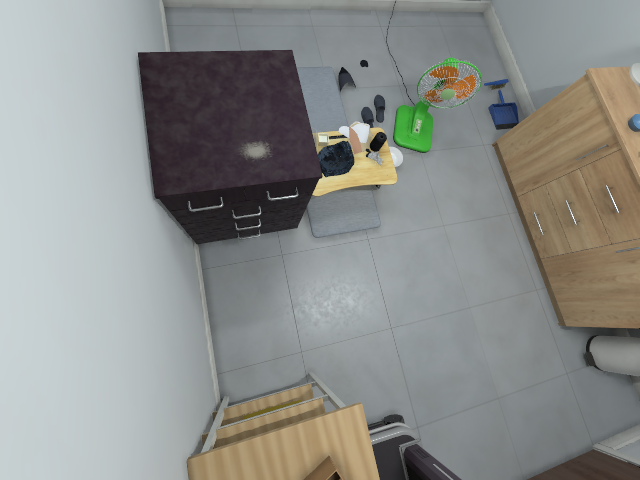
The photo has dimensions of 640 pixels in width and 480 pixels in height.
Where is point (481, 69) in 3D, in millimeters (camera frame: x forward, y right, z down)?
(2688, 1438, -1518)

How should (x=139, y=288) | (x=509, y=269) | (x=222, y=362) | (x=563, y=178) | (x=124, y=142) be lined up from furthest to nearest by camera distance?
(x=509, y=269) > (x=563, y=178) > (x=222, y=362) > (x=124, y=142) > (x=139, y=288)

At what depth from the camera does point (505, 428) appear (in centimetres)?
194.0

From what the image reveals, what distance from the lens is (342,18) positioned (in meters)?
2.511

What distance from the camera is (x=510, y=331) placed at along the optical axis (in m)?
2.115

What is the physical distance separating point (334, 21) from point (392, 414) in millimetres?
2947

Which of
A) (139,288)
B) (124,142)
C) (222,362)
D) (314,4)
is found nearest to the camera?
(139,288)

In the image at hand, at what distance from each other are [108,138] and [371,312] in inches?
64.55

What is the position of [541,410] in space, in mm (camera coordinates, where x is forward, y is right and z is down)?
(2018, 1481, 1140)

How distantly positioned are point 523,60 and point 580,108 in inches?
43.03

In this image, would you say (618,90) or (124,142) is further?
(618,90)

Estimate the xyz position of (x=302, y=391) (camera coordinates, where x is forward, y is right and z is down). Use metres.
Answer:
(1.506, -0.087, 0.756)

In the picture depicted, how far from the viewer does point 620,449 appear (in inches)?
76.80

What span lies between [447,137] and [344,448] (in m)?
2.279

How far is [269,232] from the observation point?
1.865 metres

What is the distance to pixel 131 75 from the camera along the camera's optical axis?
107.9 cm

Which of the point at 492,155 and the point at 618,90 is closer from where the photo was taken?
the point at 618,90

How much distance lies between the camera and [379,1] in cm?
253.3

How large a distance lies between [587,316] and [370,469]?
187.4 cm

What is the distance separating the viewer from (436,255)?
2145 mm

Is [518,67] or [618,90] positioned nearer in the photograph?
[618,90]

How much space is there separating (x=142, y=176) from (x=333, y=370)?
4.766 feet

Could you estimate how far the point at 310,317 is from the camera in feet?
6.126
